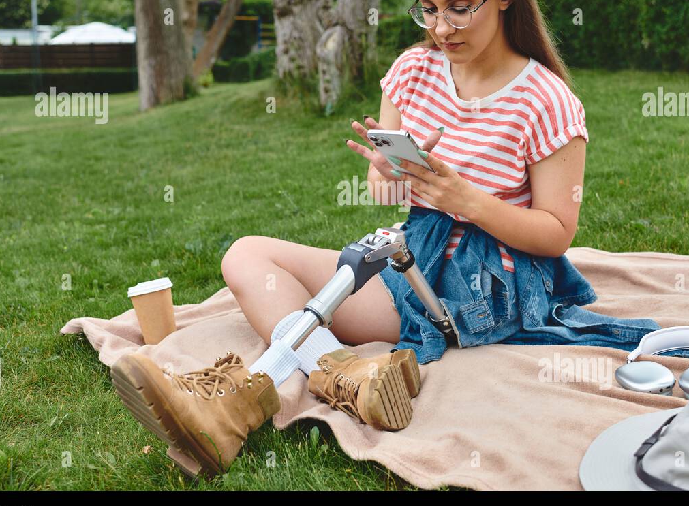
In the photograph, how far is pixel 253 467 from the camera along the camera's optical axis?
7.23 feet

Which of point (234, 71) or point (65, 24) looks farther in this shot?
point (65, 24)

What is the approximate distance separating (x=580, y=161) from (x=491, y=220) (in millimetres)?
410

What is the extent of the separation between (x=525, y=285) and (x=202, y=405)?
115cm

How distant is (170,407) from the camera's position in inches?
78.6

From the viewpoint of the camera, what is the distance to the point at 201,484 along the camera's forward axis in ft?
6.93

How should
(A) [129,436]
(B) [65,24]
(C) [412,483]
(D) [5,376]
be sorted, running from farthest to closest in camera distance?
(B) [65,24]
(D) [5,376]
(A) [129,436]
(C) [412,483]

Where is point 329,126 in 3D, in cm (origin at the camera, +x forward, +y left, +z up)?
(803, 16, 134)

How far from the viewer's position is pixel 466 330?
2.62 meters

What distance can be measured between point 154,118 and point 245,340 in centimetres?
917

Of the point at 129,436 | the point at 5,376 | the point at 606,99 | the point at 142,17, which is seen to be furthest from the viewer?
the point at 142,17

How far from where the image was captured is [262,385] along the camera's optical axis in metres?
2.24

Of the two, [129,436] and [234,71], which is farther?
[234,71]

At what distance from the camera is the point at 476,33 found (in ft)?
7.72

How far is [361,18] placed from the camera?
8303 millimetres

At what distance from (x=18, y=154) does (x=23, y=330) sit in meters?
6.80

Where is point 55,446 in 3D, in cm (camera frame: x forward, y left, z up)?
(245, 91, -61)

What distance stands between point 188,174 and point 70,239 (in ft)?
6.89

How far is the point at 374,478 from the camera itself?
213cm

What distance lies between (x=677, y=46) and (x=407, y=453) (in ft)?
28.9

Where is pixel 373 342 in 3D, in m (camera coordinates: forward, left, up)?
(2.83, -0.11, -0.33)

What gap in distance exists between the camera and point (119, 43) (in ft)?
84.9
